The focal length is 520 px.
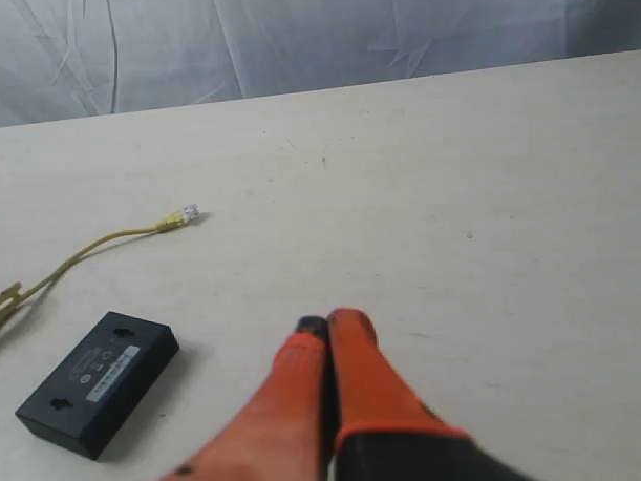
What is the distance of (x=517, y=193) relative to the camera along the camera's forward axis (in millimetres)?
436

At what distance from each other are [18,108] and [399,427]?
40.05 inches

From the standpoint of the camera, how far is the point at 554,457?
10.53 inches

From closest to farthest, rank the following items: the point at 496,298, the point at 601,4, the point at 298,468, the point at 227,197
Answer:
the point at 298,468
the point at 496,298
the point at 227,197
the point at 601,4

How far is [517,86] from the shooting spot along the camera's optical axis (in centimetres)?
59.1

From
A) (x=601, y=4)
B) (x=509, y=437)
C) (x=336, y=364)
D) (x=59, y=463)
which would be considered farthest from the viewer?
(x=601, y=4)

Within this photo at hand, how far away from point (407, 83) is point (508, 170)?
0.24m

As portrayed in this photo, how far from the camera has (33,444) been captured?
12.79 inches

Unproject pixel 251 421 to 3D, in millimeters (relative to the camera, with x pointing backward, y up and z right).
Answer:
(-77, -26, -10)

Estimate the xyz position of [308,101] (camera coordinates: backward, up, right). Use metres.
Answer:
(-0.661, 0.180, -0.015)

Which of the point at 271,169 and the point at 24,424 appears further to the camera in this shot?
the point at 271,169

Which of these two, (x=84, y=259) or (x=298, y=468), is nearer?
(x=298, y=468)

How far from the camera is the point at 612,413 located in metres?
0.28

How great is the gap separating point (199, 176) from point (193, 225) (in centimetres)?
8.7

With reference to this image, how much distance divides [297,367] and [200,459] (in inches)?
1.11

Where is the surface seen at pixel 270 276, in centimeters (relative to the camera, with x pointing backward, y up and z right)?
(-40.7, -2.8, -4.0)

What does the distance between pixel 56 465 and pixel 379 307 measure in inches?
8.61

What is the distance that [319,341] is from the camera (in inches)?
4.05

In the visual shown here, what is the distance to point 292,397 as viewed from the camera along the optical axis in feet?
0.27

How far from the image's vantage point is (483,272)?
373mm

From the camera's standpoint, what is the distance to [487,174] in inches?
18.31

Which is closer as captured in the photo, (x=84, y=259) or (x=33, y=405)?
(x=33, y=405)
